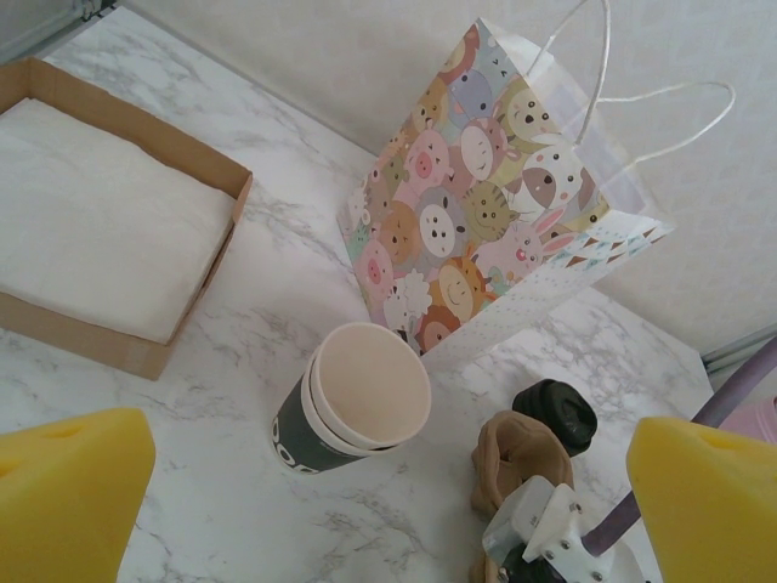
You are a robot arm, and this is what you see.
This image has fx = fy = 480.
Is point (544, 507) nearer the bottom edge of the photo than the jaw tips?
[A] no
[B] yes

B

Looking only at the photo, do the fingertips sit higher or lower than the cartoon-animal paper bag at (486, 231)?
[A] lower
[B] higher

A

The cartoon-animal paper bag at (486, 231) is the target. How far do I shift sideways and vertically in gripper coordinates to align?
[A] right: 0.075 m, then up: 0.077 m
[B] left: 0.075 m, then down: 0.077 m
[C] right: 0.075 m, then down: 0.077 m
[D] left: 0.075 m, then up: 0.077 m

C

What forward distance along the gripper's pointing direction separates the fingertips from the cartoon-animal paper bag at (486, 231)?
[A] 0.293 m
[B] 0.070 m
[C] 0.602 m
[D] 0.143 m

A

